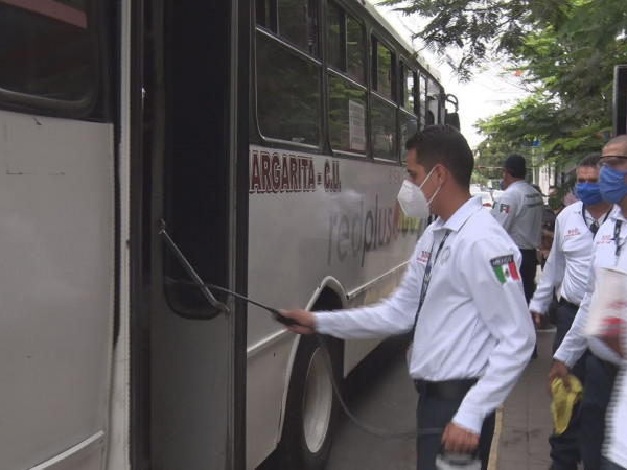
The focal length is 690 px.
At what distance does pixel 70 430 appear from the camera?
2.15 m

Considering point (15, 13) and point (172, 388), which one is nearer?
point (15, 13)

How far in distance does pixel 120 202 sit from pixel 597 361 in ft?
7.49

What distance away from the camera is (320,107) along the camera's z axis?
4.37 m

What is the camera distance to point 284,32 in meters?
3.77

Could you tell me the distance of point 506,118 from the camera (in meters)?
8.62

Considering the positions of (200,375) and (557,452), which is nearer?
(200,375)

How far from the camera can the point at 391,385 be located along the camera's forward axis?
21.0 feet

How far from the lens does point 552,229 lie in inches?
333

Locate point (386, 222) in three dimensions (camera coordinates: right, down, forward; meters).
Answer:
(0.65, -0.11, 6.19)

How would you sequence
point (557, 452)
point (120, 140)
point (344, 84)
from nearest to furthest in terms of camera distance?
point (120, 140) < point (557, 452) < point (344, 84)

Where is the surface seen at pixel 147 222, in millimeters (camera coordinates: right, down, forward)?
(-737, -53, 3055)

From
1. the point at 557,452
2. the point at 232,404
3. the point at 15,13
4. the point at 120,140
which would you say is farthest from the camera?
the point at 557,452

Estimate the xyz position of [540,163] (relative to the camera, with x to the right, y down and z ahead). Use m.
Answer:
(2.58, -0.81, 7.90)

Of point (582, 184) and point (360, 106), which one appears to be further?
point (360, 106)

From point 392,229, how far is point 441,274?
4.12 metres

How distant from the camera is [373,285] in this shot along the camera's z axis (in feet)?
18.8

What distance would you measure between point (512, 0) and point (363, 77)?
1295mm

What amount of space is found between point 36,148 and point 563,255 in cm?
344

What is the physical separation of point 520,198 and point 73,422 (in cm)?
531

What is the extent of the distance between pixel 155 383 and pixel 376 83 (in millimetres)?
3576

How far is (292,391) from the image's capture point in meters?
3.97

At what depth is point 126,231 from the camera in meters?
2.38
